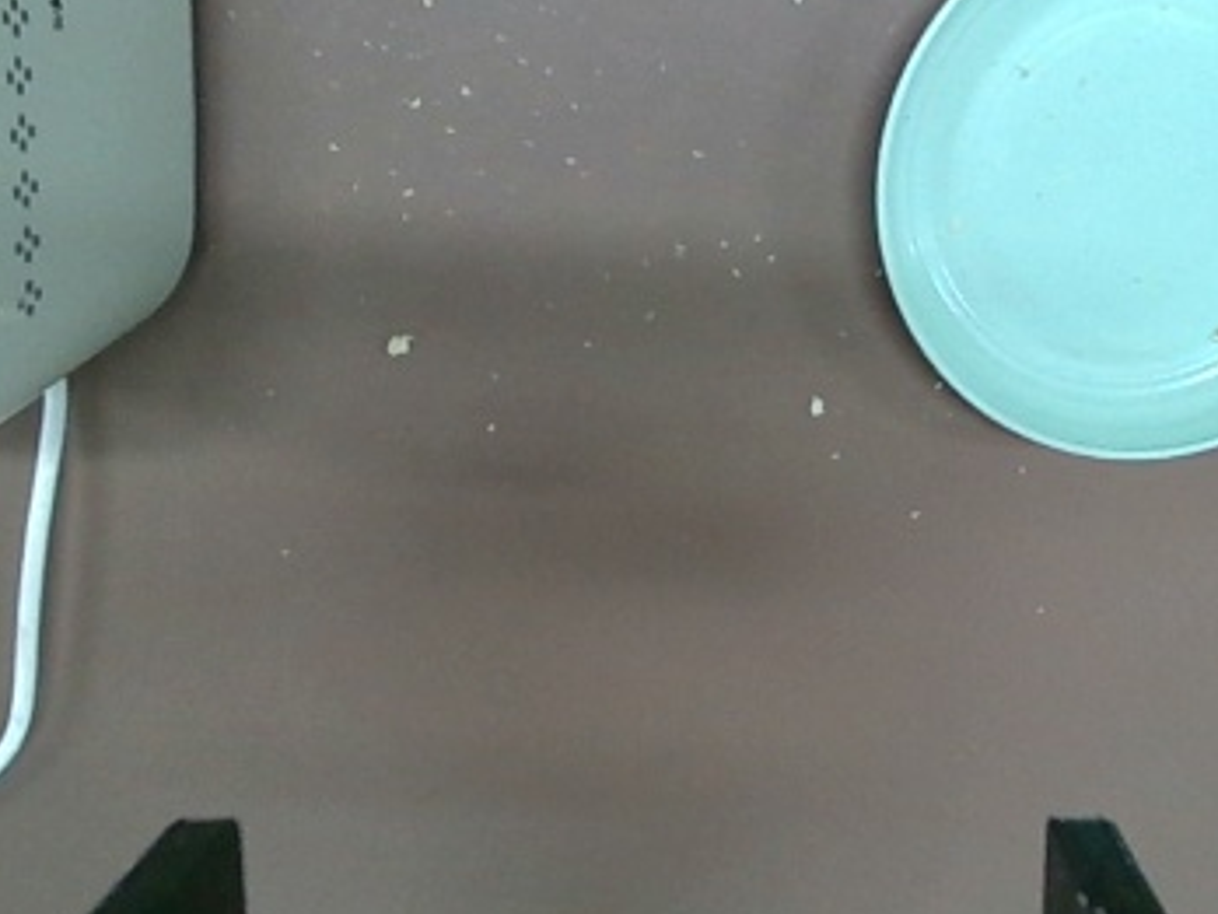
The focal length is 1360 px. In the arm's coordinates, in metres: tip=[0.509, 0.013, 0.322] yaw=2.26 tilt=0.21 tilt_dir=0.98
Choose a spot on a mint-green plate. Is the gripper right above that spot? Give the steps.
Mint-green plate: pixel (1163, 166)
Spot straight below the gripper: (648, 248)
Offset right in the picture ~ 0.184 m
Offset up in the picture ~ 0.023 m
Picture right, in the arm's axes = (cos(yaw), sin(yaw)) = (cos(2.26), sin(2.26)) = (-0.636, 0.772)
Picture up, in the arm's axes = (-sin(yaw), cos(yaw)) = (-0.772, -0.636)
Move = offset right * picture right + offset up * picture up = 0.184 * (-0.636, 0.772) + 0.023 * (-0.772, -0.636) = (-0.135, 0.127) m
Goal = tip + move = (0.509, 0.013) + (-0.135, 0.127) = (0.374, 0.140) m
Distance to move = sqrt((-0.135)**2 + 0.127**2) = 0.185 m
Lined up (within 0.02 m)? 0.185 >= 0.02, so no
